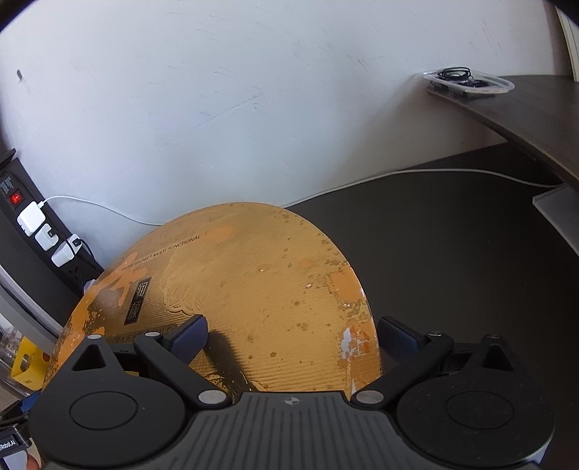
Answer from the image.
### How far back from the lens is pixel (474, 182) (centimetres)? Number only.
31.7

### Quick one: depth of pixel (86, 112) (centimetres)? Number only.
29.8

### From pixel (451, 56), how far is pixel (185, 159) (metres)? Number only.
0.452

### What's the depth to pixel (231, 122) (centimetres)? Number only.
35.0

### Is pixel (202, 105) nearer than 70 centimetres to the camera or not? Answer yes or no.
Yes.

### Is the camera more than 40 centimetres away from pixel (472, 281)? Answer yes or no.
No.

